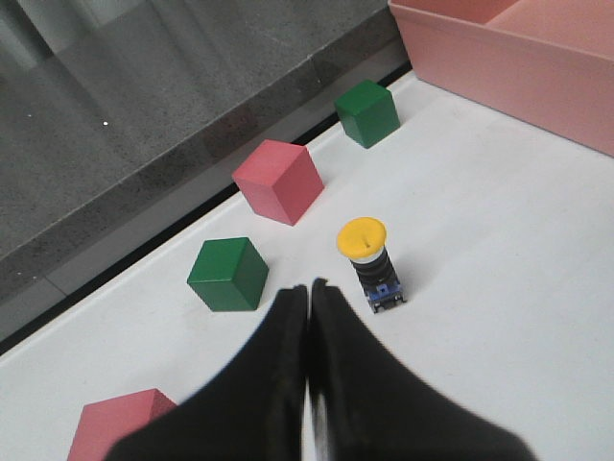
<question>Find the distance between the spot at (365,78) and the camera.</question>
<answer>I'd say 22.6 in.</answer>
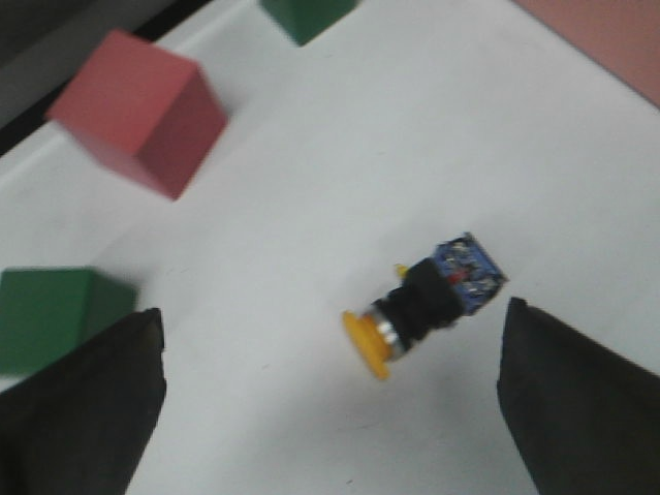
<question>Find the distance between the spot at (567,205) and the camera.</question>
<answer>I'd say 11.0 in.</answer>
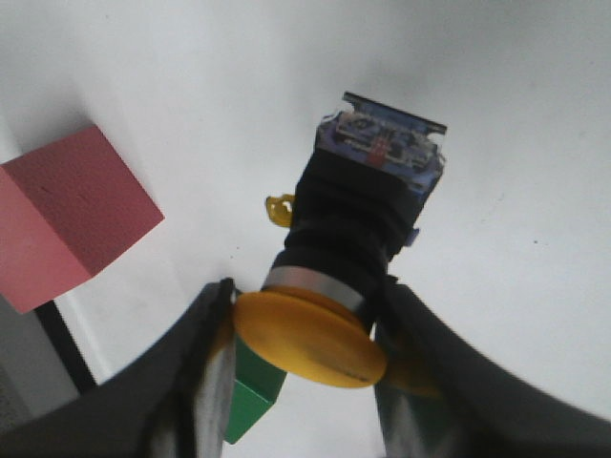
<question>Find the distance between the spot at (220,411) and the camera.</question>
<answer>I'd say 4.0 in.</answer>
